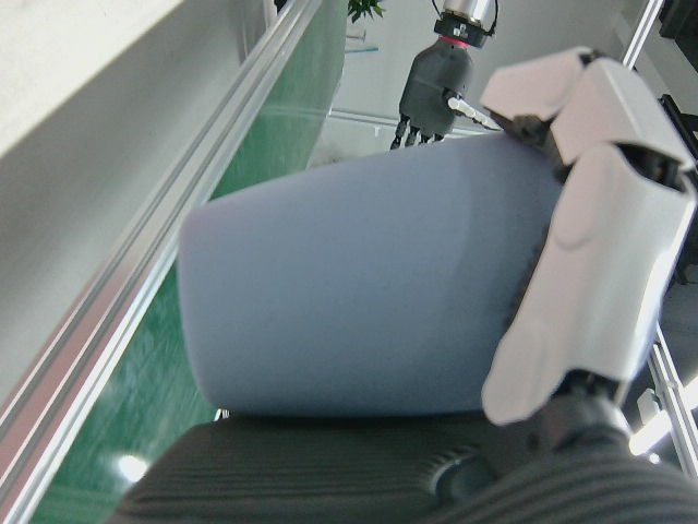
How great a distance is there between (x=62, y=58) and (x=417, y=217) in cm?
54.0

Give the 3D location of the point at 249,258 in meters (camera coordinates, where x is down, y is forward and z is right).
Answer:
(-0.002, 0.111, -0.022)

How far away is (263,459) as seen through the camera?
8.5cm

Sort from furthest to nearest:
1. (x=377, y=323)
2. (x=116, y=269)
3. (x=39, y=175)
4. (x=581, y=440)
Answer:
(x=39, y=175) → (x=116, y=269) → (x=377, y=323) → (x=581, y=440)

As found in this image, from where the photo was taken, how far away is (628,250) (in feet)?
0.233

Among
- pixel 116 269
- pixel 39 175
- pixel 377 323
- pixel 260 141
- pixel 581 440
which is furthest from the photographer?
pixel 260 141

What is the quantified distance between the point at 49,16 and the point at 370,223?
523 mm

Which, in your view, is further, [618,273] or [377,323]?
[377,323]

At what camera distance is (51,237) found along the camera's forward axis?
1.754 feet

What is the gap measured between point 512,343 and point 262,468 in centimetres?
4.5

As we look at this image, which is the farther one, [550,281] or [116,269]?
[116,269]

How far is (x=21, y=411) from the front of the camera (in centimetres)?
27.9

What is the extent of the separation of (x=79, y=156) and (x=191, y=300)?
21.05 inches

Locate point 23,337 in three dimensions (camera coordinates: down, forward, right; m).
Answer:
(0.074, 0.514, -0.334)

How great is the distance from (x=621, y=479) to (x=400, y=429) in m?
0.045

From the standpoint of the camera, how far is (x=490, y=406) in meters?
0.081

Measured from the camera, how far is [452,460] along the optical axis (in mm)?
80

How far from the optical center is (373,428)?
4.11 inches

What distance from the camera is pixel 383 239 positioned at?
0.104 m

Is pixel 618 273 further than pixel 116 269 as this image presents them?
No

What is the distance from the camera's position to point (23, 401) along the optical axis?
0.925ft

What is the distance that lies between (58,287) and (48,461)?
0.339 metres

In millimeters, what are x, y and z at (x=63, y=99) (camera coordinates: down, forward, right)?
(-170, 517, -294)
